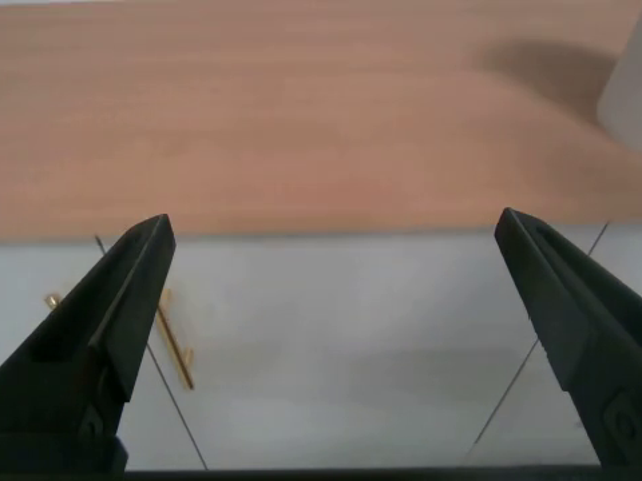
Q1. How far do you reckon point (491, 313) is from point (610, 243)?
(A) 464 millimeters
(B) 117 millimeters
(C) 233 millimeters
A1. B

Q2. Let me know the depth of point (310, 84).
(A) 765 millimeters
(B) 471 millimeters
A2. B

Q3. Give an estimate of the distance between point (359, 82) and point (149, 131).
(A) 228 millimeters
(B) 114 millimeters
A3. A

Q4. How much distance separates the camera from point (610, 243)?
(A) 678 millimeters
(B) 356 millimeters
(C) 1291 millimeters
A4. B

